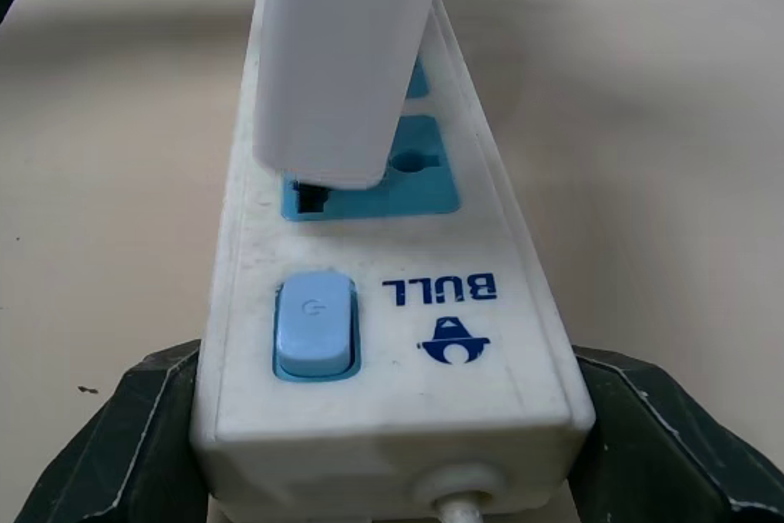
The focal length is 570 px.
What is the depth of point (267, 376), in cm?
7.7
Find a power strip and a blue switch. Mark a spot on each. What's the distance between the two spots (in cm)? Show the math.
Power strip: at (462, 398), depth ≈ 7.4 cm
Blue switch: at (312, 344), depth ≈ 7.6 cm
Difference across the image ≈ 2.1 cm
Depth difference = 7.6 - 7.4 = 0.2 cm
Total distance = sqrt(difference across the image^2 + depth difference^2) = sqrt(2.1^2 + 0.2^2) = 2.1 cm
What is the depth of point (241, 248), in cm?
9.3
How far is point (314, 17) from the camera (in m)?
0.069
